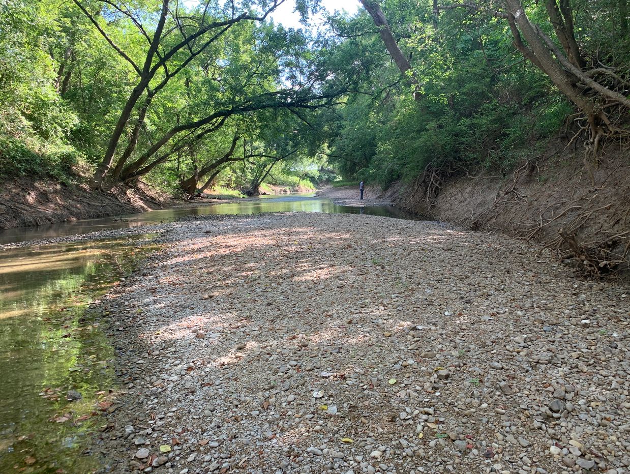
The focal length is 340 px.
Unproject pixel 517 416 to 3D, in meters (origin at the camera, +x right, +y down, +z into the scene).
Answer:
(1.66, 1.47, 2.77)

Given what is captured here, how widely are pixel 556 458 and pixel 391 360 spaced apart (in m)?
1.55

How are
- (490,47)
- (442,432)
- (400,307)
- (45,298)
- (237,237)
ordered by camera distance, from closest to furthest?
(442,432), (400,307), (45,298), (237,237), (490,47)

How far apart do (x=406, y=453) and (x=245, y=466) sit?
1.19m

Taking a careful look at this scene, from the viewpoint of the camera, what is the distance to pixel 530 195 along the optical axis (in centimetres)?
1034

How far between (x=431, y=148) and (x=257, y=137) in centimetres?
979

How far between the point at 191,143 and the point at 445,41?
17.5 m

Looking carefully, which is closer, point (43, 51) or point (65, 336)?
point (65, 336)

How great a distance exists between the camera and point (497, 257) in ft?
24.3

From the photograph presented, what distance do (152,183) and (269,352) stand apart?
26828 mm

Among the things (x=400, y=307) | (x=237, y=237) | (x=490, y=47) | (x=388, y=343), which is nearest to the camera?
(x=388, y=343)

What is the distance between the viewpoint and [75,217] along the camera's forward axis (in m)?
17.4

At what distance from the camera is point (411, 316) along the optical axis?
462 centimetres

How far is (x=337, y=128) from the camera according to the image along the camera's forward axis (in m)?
20.5

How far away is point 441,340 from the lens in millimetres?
3943

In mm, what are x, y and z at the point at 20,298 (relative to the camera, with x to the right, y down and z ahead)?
(-5299, 1103, 6082)

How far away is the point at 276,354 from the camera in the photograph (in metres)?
3.91

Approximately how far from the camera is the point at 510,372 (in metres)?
3.31

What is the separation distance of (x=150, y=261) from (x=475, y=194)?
1248 centimetres

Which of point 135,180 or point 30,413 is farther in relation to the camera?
point 135,180

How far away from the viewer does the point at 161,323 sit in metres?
4.91

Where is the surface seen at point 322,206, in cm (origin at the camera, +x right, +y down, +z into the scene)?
(63, -254, 2795)

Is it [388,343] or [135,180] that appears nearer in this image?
[388,343]
